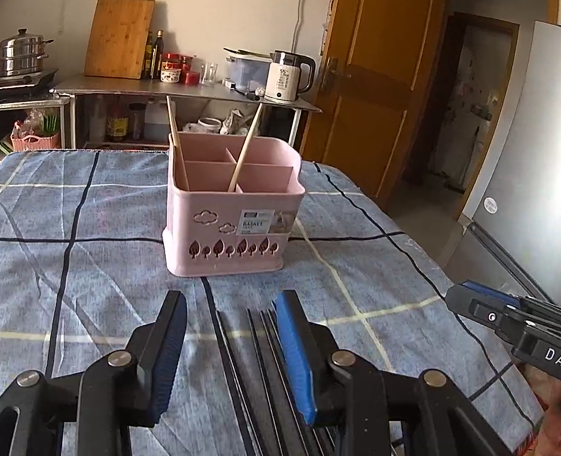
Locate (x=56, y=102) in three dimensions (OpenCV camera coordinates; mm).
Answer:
(-847, -489, 904)

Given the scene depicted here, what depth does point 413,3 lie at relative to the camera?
1.32 metres

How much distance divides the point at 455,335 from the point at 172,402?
35.5 cm

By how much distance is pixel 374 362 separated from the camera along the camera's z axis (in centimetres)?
30.1

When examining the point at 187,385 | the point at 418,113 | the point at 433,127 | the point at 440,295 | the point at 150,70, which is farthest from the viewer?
the point at 433,127

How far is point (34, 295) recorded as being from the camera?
0.24 m

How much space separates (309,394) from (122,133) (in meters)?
1.64

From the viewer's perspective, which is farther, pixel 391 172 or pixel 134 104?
pixel 391 172

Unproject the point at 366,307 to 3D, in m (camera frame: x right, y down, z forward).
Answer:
(0.108, 0.098, 0.371)

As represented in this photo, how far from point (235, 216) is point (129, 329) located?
159mm

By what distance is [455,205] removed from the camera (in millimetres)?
3151

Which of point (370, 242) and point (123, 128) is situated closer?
point (370, 242)

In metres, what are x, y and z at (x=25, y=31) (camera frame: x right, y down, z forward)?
(-1.088, -0.879, 0.817)

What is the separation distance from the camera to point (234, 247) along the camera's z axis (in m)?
0.35

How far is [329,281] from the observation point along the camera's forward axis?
1.300ft

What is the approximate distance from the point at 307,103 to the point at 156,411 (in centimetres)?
154.0

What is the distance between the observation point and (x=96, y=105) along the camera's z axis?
1.26 metres

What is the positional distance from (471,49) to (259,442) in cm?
396.7

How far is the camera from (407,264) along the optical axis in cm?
47.3

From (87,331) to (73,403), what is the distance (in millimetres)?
224

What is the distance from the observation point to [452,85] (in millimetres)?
2764

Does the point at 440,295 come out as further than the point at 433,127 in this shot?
No

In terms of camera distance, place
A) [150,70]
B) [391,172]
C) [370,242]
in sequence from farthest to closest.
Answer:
[391,172] → [150,70] → [370,242]
